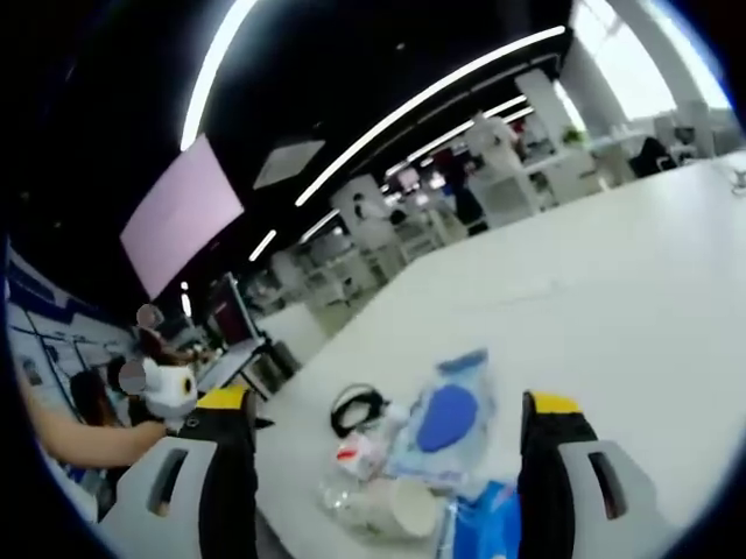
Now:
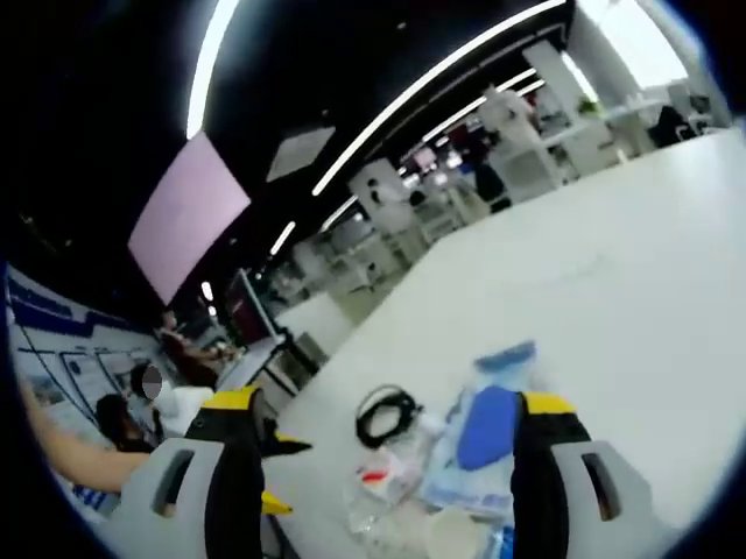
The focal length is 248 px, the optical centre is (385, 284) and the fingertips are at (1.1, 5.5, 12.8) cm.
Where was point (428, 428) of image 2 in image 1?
[394, 418]
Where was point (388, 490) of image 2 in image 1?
[358, 468]
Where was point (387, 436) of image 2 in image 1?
[358, 425]
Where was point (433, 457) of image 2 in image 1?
[397, 442]
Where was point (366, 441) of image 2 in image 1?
[339, 432]
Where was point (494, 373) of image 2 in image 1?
[451, 375]
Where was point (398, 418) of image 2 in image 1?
[367, 412]
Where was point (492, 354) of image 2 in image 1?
[451, 359]
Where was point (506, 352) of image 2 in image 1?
[463, 357]
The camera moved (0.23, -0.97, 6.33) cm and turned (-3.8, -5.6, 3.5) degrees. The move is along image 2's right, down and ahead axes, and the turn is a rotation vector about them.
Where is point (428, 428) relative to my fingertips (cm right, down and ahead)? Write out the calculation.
In image 1: (394, 418)
Lens distortion: too large to triangulate
Estimated depth: about 26.7 cm
Right of the camera: about 5.3 cm
Down from the camera: about 17.8 cm
From the fingertips = (right, down, depth) - fingertips = (5.3, 17.8, 26.7) - (1.1, 5.5, 12.8) = (4.2, 12.3, 13.9) cm
Between the fingers? no
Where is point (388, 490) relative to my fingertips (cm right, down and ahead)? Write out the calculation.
In image 1: (358, 468)
Lens distortion: too large to triangulate
Estimated depth: about 19.4 cm
Right of the camera: about 0.3 cm
Down from the camera: about 21.8 cm
From the fingertips = (right, down, depth) - fingertips = (0.3, 21.8, 19.4) - (1.1, 5.5, 12.8) = (-0.8, 16.3, 6.6) cm
Between the fingers? no
